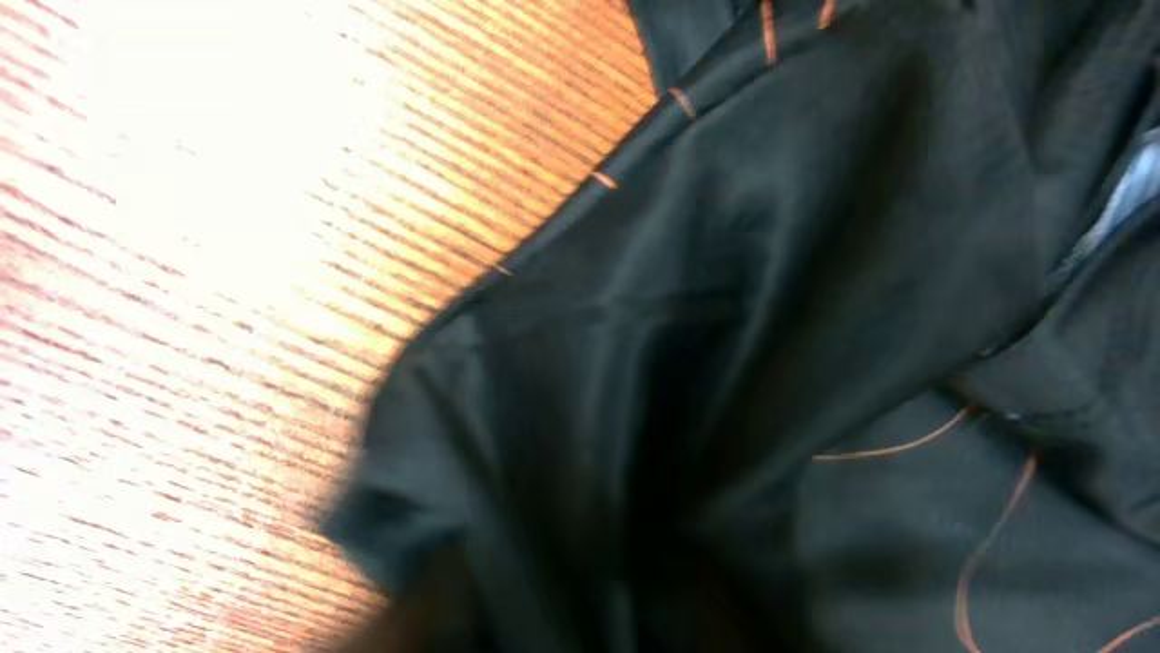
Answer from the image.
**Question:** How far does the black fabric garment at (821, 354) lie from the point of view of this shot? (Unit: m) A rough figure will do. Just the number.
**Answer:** 0.11

